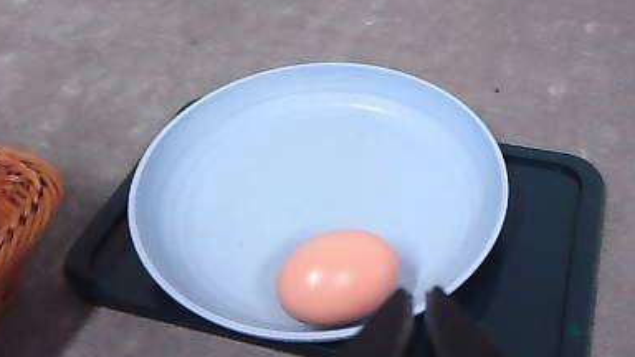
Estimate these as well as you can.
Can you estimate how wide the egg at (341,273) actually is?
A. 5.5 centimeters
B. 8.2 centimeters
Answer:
A
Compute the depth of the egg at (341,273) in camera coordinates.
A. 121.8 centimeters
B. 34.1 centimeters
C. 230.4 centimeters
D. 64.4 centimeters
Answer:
B
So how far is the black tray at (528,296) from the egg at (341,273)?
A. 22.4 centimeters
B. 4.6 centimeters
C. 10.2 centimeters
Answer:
C
